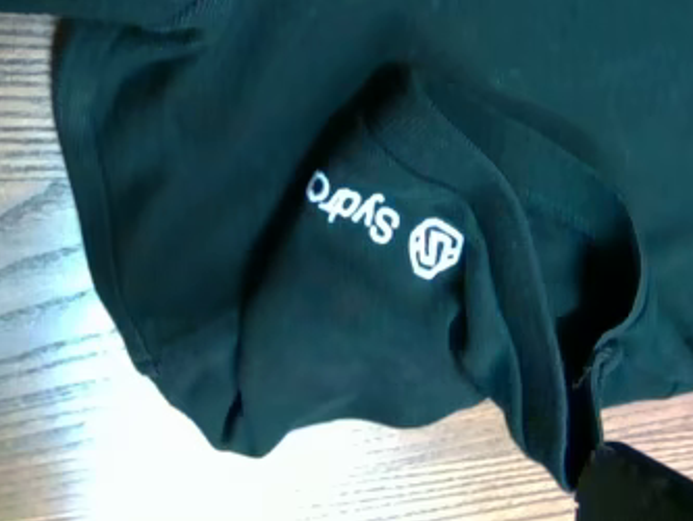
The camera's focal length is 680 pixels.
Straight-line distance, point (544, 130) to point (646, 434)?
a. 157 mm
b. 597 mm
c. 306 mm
a.
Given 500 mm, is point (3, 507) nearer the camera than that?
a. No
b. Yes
b.
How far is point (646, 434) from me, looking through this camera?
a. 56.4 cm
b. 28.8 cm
b.
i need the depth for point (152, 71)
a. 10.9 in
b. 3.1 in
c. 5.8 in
c.
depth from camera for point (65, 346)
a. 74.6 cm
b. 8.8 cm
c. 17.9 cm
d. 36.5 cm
c.
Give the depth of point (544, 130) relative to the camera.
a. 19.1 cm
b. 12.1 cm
a.
